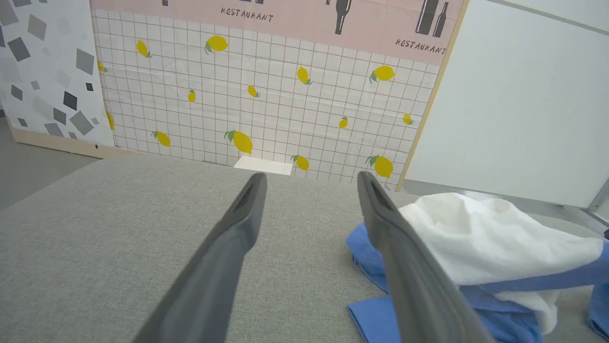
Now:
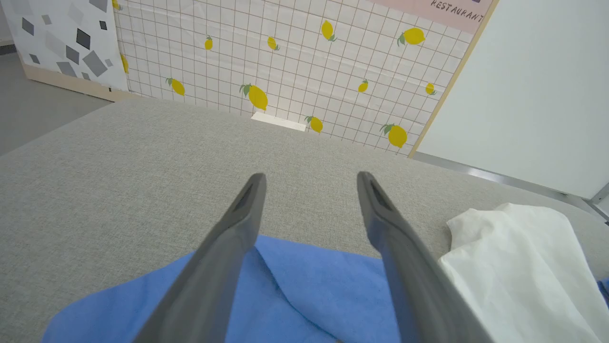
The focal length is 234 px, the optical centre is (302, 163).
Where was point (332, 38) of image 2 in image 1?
[308, 81]
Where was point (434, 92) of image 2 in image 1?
[411, 122]
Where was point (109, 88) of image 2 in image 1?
[96, 145]
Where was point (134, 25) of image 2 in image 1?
[119, 85]
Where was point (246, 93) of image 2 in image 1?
[231, 139]
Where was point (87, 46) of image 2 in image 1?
[74, 107]
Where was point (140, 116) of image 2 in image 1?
[114, 176]
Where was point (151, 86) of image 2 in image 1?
[137, 140]
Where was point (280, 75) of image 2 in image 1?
[263, 120]
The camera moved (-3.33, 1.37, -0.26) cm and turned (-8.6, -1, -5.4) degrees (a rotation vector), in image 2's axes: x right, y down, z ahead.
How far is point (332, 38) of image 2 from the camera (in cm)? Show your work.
Same point in image 1: (308, 81)
Lens distortion: small
Without the rotation = (308, 81) rotated by (8.6, 1, 5.4) degrees = (323, 40)
Parallax in x = 323 - 332 = -9 px, too small to triangulate
Depth: about 80.3 cm
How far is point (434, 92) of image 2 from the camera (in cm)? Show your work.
Same point in image 1: (411, 122)
Lens distortion: small
Without the rotation = (411, 122) rotated by (8.6, 1, 5.4) degrees = (425, 95)
Parallax in x = 425 - 434 = -9 px, too small to triangulate
Depth: about 85.2 cm
